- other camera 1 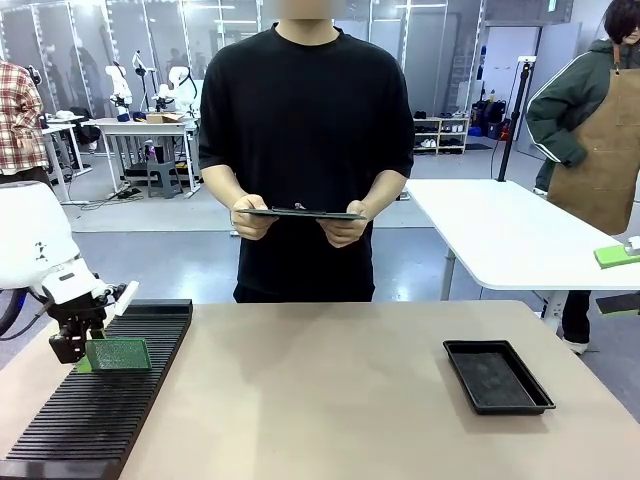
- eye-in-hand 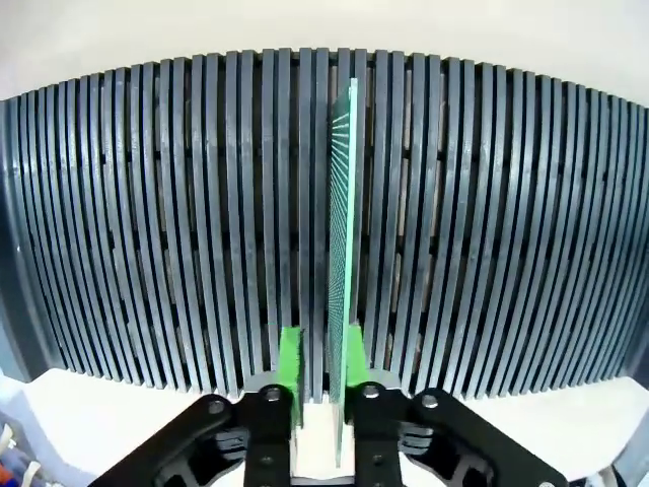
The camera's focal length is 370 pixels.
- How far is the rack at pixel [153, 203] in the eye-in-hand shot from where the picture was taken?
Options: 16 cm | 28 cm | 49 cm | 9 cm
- 16 cm
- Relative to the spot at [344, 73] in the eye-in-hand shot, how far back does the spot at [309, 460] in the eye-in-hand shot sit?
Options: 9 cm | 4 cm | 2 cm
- 9 cm
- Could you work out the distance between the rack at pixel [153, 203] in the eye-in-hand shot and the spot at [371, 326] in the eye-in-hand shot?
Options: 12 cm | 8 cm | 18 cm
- 12 cm
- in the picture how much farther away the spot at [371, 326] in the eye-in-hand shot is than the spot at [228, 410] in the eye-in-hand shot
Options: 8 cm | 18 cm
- 8 cm
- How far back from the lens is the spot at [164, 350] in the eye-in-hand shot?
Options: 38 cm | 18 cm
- 18 cm
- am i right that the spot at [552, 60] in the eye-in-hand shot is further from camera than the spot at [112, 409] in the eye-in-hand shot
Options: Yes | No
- No
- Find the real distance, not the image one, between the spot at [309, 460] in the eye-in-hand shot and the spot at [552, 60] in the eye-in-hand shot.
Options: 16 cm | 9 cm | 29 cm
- 29 cm
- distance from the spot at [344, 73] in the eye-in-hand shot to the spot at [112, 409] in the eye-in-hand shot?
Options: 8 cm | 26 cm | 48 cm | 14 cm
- 26 cm
